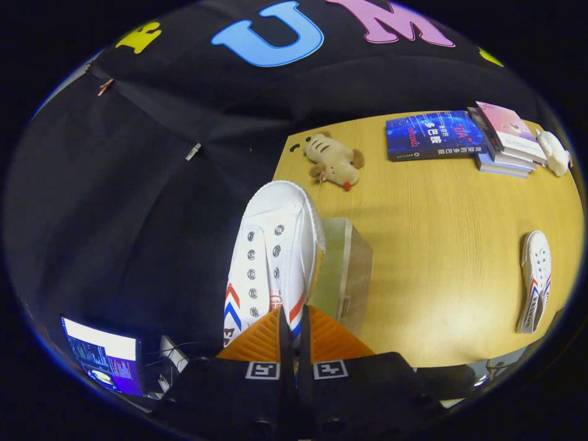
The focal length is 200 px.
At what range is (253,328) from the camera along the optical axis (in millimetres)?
104

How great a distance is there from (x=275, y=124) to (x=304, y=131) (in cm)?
13.3

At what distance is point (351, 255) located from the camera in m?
0.27

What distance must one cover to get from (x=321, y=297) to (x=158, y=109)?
1.08m

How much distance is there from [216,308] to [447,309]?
91.1 cm

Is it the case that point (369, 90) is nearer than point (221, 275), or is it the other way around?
point (369, 90)

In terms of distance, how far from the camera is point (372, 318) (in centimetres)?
32.9

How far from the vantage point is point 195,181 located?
34.13 inches

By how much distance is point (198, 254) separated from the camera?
2.721 ft

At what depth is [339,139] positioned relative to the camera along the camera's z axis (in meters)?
0.65

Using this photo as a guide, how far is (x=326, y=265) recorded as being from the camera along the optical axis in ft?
0.85

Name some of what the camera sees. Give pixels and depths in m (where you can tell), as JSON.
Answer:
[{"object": "lit monitor", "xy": [104, 355]}, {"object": "wooden table", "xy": [450, 245], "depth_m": 0.304}, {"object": "blue book", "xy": [432, 136], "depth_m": 0.372}, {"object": "white canvas shoe", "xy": [272, 245]}, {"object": "translucent storage box", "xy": [346, 269], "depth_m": 0.250}, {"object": "plush toy", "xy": [334, 160], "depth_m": 0.507}]

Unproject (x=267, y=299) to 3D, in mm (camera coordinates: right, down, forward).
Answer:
(-20, 68, 139)

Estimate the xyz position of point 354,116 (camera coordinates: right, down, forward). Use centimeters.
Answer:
(23.4, -47.2, 66.9)

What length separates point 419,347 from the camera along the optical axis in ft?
0.79

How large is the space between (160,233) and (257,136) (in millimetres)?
687

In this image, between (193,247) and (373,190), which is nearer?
(373,190)

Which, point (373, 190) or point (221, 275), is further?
point (221, 275)
